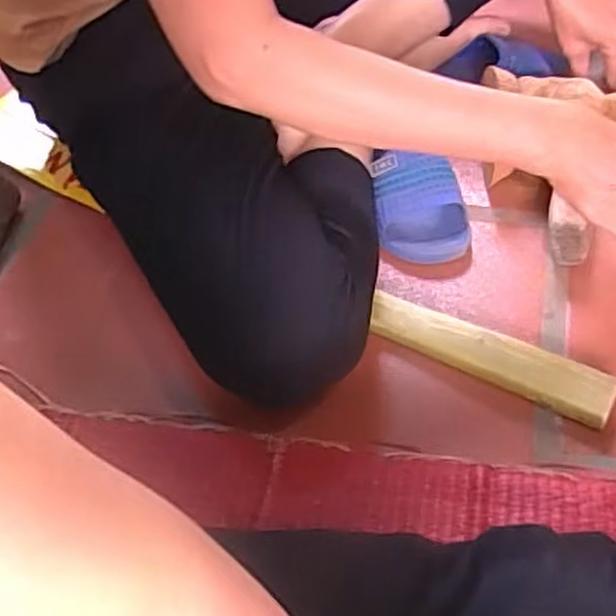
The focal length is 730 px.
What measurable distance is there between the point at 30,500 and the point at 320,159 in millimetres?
435

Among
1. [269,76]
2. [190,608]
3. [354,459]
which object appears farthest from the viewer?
[354,459]

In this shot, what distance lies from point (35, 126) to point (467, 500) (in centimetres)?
63.0

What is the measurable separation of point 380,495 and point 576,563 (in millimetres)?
182

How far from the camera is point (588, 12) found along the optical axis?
2.177 ft

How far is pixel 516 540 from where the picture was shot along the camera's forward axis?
38.7 cm

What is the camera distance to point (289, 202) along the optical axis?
22.11 inches

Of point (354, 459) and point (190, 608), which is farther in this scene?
point (354, 459)

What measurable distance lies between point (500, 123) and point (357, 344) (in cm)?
18.9

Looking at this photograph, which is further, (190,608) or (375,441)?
(375,441)

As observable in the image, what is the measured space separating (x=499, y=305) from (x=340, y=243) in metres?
0.170

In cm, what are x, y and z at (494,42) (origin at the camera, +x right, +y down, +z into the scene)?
(20.2, -28.4, 75.4)

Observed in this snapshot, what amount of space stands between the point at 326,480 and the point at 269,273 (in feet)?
0.516

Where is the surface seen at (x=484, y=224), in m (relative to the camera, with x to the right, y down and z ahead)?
(0.171, -0.080, 0.679)

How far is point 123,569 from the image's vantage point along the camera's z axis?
24.5cm

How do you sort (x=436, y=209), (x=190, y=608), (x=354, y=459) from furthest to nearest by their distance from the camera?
(x=436, y=209) → (x=354, y=459) → (x=190, y=608)

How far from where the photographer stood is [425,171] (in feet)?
2.156

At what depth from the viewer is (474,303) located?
625 mm

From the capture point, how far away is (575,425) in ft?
1.762

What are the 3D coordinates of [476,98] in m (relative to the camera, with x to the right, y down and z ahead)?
(0.123, -0.150, 0.508)

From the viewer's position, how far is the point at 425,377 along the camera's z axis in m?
0.582

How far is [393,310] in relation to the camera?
1.998 ft

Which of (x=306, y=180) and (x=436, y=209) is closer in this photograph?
(x=306, y=180)
